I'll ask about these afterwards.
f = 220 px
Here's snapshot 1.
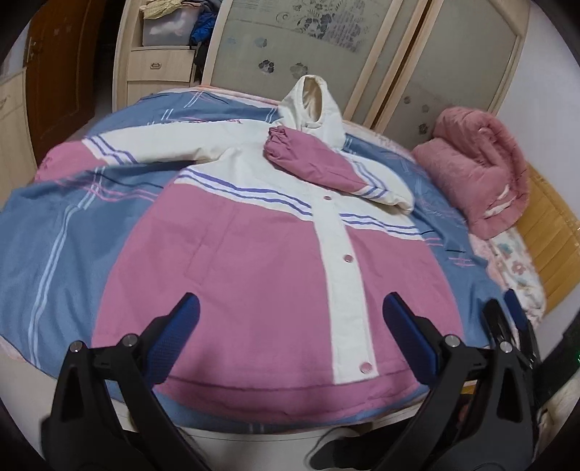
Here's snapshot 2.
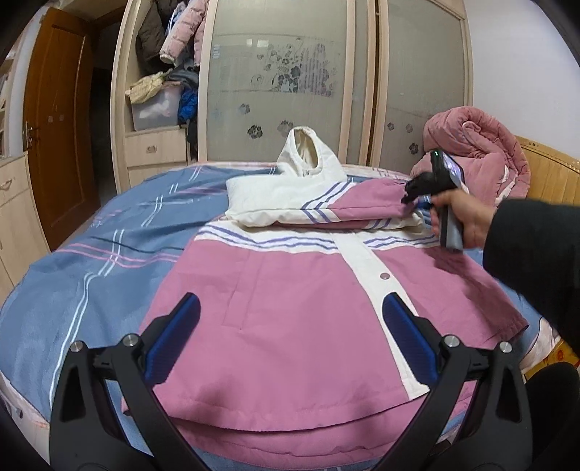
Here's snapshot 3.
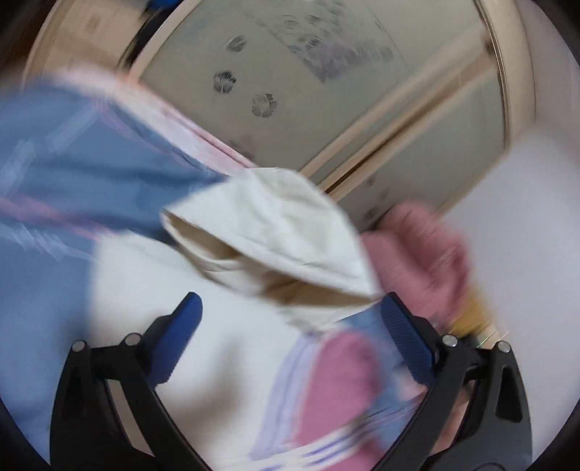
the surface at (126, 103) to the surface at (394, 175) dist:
1.159 m
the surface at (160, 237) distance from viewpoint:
0.256 m
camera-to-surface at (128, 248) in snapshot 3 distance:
0.197 m
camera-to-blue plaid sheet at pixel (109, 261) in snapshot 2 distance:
0.288 m
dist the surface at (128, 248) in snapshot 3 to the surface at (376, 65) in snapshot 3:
0.922 m
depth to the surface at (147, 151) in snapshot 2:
1.077 m
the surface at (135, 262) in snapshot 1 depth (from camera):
0.200 m
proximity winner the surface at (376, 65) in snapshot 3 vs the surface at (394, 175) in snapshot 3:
The surface at (376, 65) in snapshot 3
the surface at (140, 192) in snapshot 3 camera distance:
0.282 m
